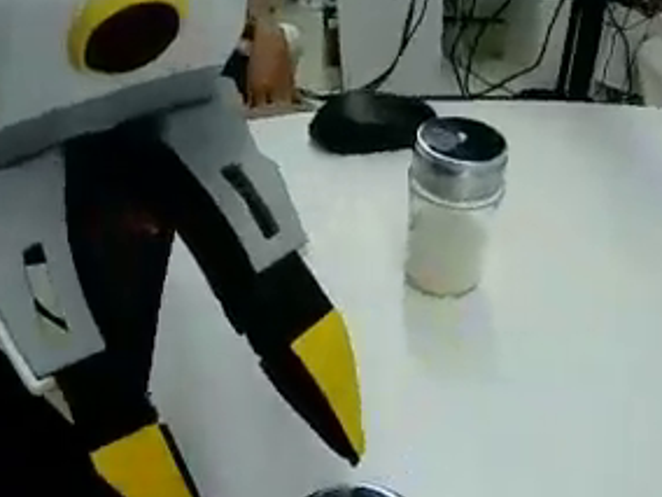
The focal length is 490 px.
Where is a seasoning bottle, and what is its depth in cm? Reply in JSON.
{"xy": [458, 176], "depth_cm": 20.6}
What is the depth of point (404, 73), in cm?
179.0
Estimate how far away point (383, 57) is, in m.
1.748
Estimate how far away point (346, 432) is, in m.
0.150
